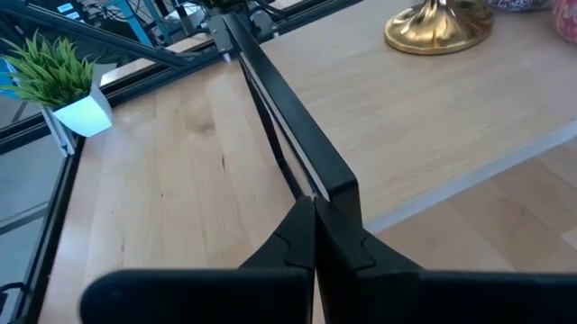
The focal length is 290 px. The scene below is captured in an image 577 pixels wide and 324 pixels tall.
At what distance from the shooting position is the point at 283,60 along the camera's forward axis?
22.8 cm

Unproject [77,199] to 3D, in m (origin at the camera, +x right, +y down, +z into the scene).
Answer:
(-0.300, 0.057, 0.416)

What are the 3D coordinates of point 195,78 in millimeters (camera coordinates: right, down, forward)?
(-179, -158, 568)

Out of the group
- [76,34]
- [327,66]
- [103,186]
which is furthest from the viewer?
[76,34]

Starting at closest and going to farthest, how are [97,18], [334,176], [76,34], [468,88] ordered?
[334,176] < [468,88] < [76,34] < [97,18]

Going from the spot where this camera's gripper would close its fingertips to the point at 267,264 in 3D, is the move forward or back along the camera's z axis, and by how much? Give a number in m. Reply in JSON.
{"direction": "back", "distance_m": 0.049}

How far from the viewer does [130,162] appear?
441 millimetres

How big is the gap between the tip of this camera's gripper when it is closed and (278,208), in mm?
210

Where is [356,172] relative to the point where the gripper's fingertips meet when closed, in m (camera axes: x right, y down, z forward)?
(0.022, -0.013, 0.031)

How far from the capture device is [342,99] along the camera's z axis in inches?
7.04

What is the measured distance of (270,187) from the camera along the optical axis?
1.106ft

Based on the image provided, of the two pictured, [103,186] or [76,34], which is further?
[76,34]

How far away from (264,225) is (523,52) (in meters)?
0.248

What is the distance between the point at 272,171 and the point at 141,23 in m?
1.763

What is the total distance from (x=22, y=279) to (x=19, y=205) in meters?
0.158

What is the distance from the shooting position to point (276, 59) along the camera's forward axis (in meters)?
0.232

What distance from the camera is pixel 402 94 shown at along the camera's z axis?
0.167 m

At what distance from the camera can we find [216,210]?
1.101 ft

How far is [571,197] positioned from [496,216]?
62mm

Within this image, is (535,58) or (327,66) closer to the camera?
(535,58)

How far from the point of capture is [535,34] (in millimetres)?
172

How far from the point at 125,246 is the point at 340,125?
0.300 m

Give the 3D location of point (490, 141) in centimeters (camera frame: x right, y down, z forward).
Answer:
(9.2, -0.8, 13.1)

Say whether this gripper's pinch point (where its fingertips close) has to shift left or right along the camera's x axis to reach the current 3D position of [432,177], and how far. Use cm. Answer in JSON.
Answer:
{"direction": "right", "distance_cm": 5.3}

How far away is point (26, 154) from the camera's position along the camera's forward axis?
54.5cm

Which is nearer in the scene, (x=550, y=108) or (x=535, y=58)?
(x=550, y=108)

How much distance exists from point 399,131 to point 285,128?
64mm
